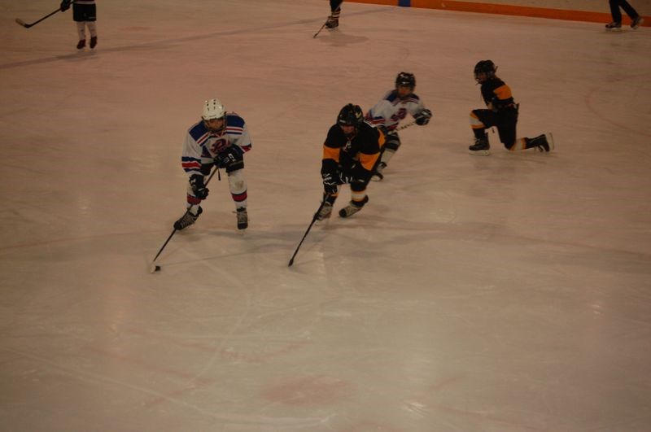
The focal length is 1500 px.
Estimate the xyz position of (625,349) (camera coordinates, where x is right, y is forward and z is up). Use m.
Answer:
(1.46, 7.29, -0.65)

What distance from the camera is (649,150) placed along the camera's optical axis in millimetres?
13211

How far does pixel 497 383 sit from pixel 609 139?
7363 mm

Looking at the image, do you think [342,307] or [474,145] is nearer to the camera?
[342,307]

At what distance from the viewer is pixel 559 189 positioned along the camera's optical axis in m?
11.4

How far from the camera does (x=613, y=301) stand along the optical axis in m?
8.19

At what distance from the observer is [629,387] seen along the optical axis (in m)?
6.72

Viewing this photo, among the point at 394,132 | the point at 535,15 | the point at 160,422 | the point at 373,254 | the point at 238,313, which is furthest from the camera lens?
the point at 535,15

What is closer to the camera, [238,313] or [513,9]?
[238,313]

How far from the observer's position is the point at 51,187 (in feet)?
35.9

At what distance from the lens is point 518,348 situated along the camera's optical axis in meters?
7.27

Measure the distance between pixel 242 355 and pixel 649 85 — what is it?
37.2 ft

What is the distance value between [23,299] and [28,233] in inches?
63.9

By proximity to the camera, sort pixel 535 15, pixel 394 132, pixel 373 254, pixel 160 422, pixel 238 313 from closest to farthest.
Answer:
pixel 160 422 → pixel 238 313 → pixel 373 254 → pixel 394 132 → pixel 535 15

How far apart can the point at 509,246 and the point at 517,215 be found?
988 millimetres

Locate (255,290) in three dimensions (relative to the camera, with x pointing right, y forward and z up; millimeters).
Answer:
(-388, 8250, -413)

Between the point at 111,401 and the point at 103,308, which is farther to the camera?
the point at 103,308

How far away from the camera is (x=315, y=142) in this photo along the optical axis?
43.1 feet

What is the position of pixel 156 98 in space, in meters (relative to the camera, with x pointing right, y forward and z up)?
(-1.74, 15.43, 1.21)

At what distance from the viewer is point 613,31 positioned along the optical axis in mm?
23344

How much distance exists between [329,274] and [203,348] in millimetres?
1674

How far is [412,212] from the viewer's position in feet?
34.5

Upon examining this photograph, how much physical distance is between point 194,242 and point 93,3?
9.79 meters
